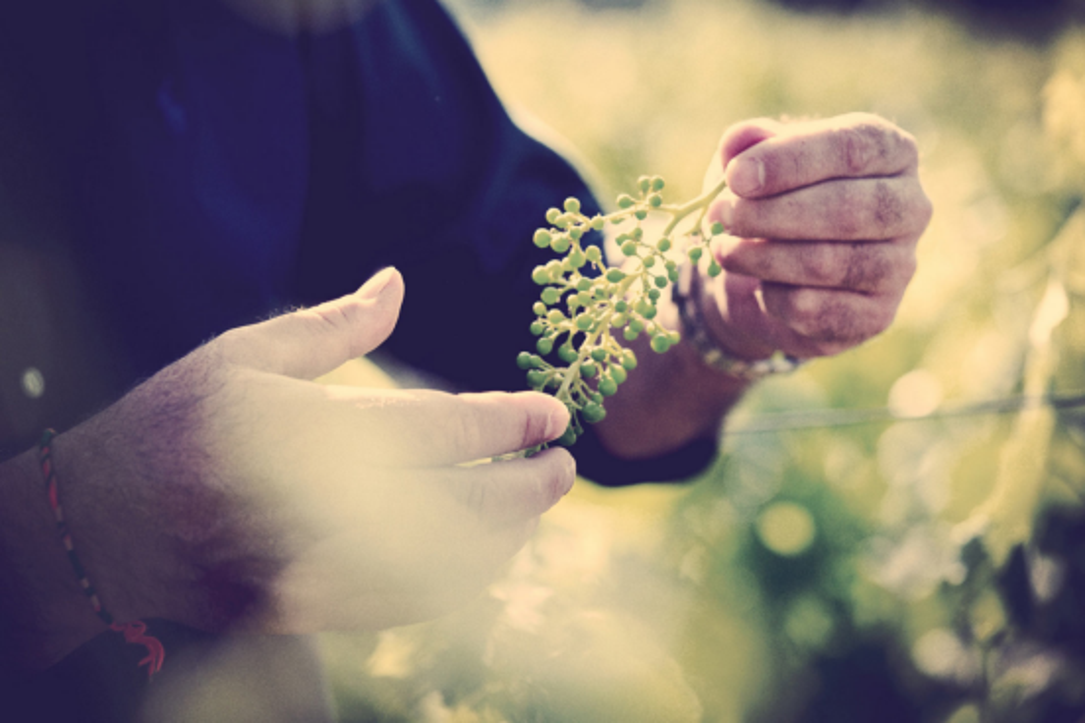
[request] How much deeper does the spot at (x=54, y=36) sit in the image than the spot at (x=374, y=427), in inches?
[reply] 4.5 in
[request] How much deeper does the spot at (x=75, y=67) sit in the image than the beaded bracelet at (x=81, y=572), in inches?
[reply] 3.7 in
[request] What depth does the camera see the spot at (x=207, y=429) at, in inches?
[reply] 9.7 in
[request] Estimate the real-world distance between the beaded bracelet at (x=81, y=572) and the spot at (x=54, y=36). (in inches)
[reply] 8.7 in
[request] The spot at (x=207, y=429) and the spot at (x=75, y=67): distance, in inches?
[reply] 8.1 in
